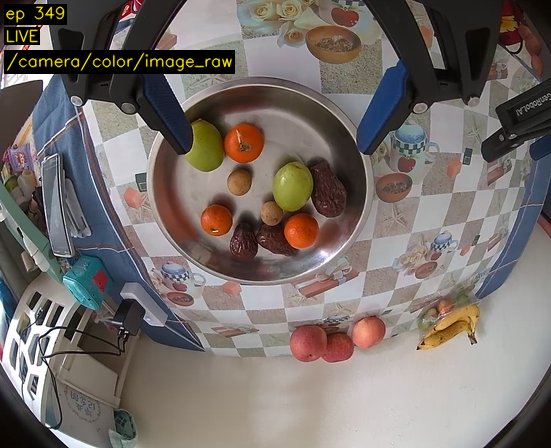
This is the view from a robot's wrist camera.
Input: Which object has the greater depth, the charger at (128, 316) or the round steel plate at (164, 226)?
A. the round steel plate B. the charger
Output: B.
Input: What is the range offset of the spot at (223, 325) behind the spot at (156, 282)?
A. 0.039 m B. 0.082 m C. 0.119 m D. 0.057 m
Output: B.
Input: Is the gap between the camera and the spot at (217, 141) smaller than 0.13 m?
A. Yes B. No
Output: B.
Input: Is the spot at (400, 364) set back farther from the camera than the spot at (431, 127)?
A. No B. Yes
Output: B.
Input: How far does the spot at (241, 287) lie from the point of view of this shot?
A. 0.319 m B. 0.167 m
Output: A.
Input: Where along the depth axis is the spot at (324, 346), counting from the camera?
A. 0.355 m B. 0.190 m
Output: A.
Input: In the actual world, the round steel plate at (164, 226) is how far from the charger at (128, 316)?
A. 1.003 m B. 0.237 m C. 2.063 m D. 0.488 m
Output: B.
